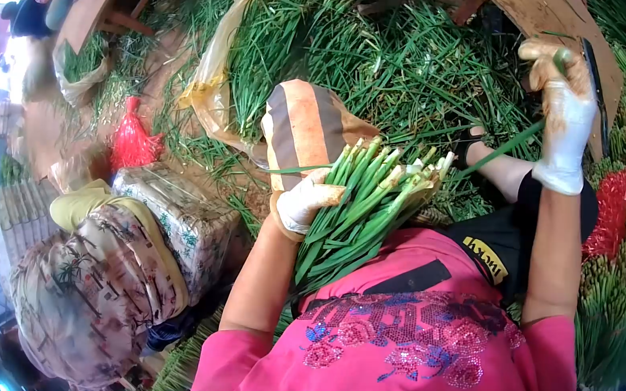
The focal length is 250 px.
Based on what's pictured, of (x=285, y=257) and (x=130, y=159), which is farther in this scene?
(x=130, y=159)

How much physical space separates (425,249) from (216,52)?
747mm

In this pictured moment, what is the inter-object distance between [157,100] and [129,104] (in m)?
0.175

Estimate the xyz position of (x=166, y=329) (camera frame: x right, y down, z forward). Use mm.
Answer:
(-458, 424, 584)

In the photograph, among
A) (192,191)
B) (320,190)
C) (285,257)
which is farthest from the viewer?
(192,191)

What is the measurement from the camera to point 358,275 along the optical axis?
0.985 ft

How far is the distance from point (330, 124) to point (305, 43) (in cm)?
41.9

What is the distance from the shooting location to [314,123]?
1.155ft

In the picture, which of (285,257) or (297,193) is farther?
(285,257)

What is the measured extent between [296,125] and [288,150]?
4.1cm

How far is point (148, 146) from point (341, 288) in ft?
3.223

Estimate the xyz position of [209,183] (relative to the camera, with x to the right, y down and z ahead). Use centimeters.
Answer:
(-39.2, -4.2, 87.5)

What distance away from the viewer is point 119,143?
0.868 metres

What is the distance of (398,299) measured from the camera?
8.62 inches

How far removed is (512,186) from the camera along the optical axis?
39.6 cm

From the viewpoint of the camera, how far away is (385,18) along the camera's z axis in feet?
2.025

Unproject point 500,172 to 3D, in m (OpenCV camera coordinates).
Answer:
(0.421, -0.049, 0.431)

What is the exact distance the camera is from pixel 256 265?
1.041 feet

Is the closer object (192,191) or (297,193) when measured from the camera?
(297,193)

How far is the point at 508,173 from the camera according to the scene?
15.94 inches

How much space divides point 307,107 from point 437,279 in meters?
0.296

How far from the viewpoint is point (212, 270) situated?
2.541 feet

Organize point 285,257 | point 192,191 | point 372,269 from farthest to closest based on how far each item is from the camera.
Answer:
point 192,191 > point 285,257 > point 372,269
